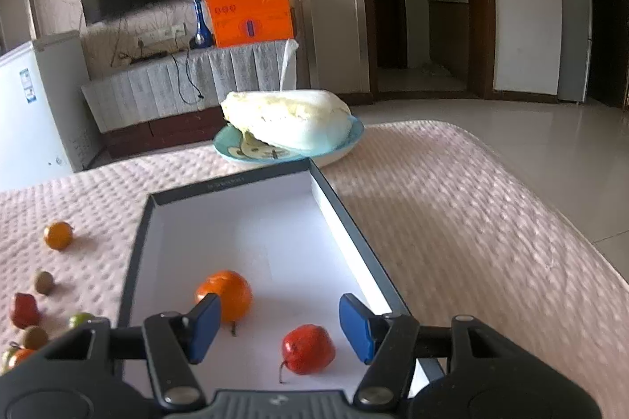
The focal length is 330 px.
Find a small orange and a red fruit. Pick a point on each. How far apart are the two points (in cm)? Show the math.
Small orange: at (234, 290), depth ≈ 21.5 cm
Red fruit: at (308, 346), depth ≈ 17.5 cm
Gap in the image plane ≈ 5.2 cm
Depth gap = 21.5 − 17.5 = 4.0 cm
Straight-line distance = √(gap in the image plane² + depth gap²) = √(5.2² + 4.0²) = 6.6 cm
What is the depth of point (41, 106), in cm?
134.9
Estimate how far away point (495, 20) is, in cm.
165.9
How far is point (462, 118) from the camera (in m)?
1.821
